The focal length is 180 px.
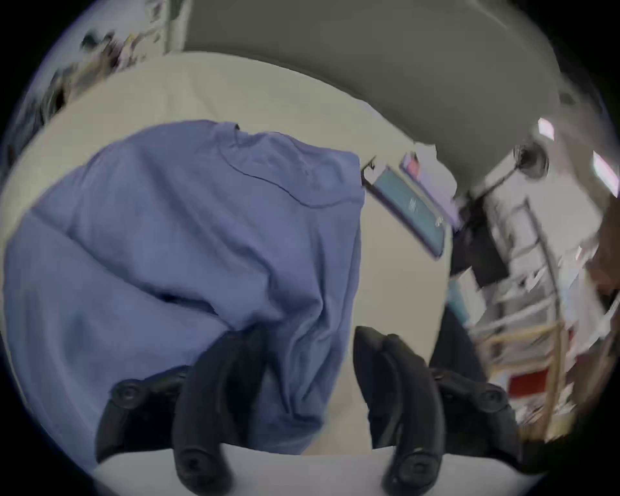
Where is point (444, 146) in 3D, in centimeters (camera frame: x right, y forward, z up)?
(35.6, 35.0, 27.2)

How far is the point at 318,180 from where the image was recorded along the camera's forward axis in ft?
0.45

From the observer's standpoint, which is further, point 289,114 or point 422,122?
point 422,122

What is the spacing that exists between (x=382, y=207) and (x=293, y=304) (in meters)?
0.16

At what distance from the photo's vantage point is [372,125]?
324 millimetres

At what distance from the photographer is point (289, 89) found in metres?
0.27

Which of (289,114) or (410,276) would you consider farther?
(289,114)

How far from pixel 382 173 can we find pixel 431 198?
11.9 cm

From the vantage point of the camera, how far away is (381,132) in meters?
0.32

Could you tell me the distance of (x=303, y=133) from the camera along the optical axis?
0.21 meters

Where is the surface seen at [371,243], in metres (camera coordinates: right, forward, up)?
(0.062, 0.180, 0.005)

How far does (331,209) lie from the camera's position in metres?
0.13

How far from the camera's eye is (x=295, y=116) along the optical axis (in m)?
0.22

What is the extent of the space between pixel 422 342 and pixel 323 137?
28.3cm

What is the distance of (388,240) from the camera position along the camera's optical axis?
0.628 ft

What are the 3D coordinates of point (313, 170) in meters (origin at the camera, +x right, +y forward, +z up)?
(0.002, 0.141, 0.064)

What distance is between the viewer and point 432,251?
0.698 feet

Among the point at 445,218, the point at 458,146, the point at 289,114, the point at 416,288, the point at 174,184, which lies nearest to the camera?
the point at 174,184

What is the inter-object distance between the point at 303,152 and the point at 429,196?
0.24m

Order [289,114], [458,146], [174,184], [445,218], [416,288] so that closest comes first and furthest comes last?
[174,184] < [416,288] < [289,114] < [445,218] < [458,146]

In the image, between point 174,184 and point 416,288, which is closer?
point 174,184

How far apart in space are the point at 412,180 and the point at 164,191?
1.081 feet

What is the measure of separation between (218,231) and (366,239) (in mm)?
136
